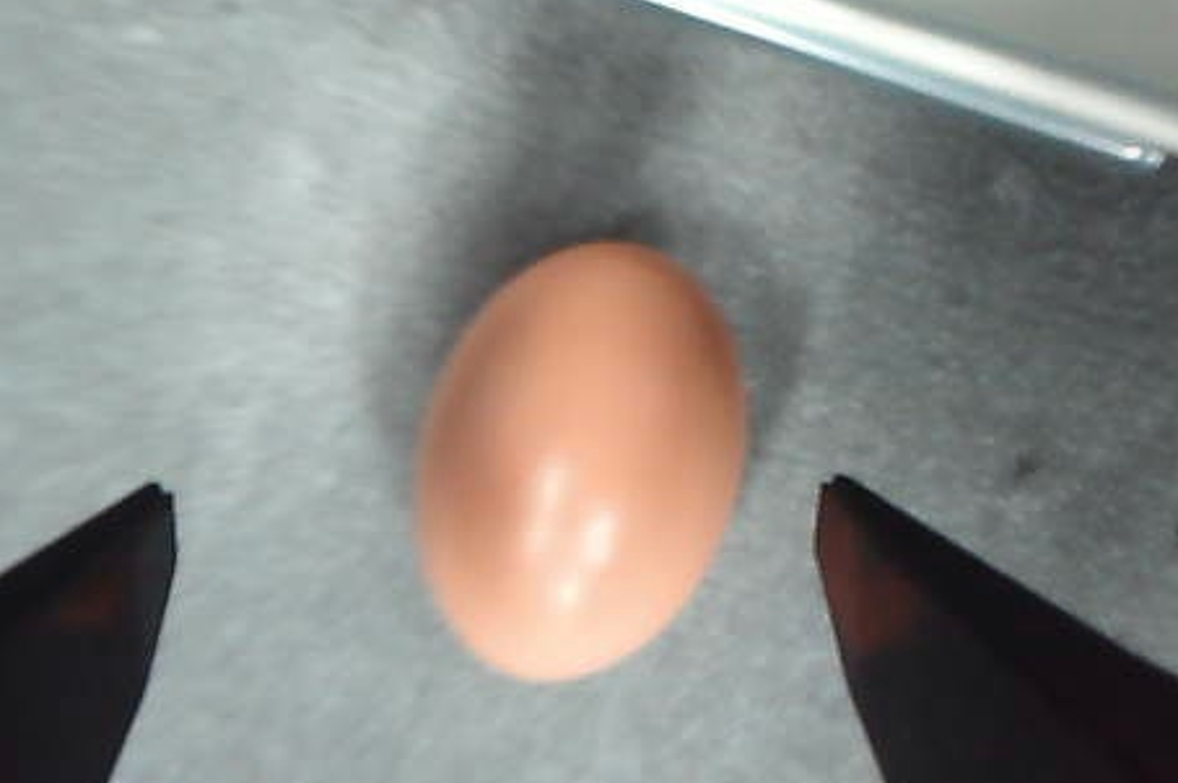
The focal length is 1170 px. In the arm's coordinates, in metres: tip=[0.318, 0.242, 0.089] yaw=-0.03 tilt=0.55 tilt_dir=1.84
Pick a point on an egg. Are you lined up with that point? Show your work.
Egg: at (579, 457)
Where the gripper would land: (537, 501)
Error right in the image: about 0.005 m
Error up in the image: about 0.005 m
Image right, in the arm's axes = (cos(yaw), sin(yaw)) = (cos(-0.03), sin(-0.03)) = (1.000, -0.030)
Image up, in the arm's axes = (-sin(yaw), cos(yaw)) = (0.030, 1.000)
Move = error right * image right + error up * image up = 0.005 * (1.000, -0.030) + 0.005 * (0.030, 1.000) = (0.005, 0.005) m
Target = tip + move = (0.318, 0.242) + (0.005, 0.005) = (0.323, 0.247) m
Length of the move = sqrt(0.005^2 + 0.005^2) = 0.007 m
Lined up (within 0.02 m)? 0.007 < 0.02, so yes
